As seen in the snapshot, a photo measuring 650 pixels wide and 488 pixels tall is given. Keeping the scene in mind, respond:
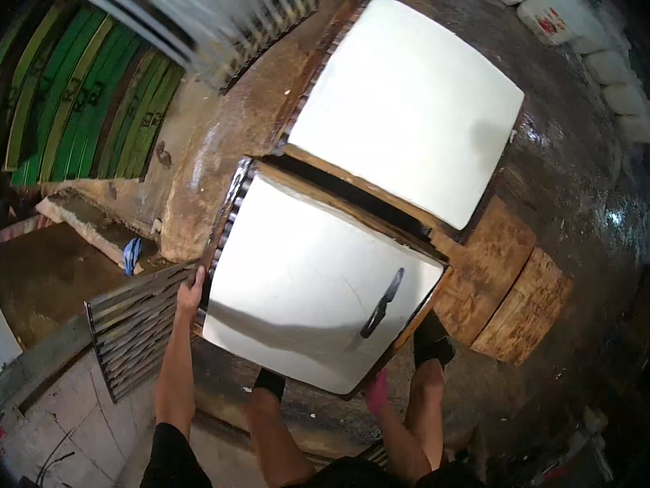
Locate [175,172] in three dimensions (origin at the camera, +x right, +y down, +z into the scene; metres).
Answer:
(-0.555, -0.269, 0.784)

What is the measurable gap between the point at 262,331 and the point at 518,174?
109.8cm

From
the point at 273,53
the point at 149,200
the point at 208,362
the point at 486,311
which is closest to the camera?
the point at 273,53

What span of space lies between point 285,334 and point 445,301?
2.253 feet

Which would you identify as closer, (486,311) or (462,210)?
(462,210)

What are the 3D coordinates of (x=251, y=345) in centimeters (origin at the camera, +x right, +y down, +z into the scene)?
(-19.3, 26.7, 59.6)

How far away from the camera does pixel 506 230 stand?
829mm

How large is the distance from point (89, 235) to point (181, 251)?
0.436 m

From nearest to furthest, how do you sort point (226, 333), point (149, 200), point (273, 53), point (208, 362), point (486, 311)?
point (226, 333), point (273, 53), point (149, 200), point (486, 311), point (208, 362)

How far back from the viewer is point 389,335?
59.7cm

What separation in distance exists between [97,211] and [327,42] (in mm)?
1186

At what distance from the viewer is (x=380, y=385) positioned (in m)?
0.609

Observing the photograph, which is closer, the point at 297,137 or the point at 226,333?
the point at 297,137

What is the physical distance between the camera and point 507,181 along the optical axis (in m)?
0.789

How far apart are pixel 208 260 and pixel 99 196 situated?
899mm

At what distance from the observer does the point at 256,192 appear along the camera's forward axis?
19.40 inches

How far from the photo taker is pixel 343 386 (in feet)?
2.086

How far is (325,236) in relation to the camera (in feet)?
1.693

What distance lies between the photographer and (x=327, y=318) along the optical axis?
571 mm

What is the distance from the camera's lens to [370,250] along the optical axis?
52.6 cm

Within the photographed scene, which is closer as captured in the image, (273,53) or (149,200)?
(273,53)

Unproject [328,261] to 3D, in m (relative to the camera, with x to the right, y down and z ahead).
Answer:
(0.008, 0.038, 0.536)

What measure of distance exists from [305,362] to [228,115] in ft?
2.601
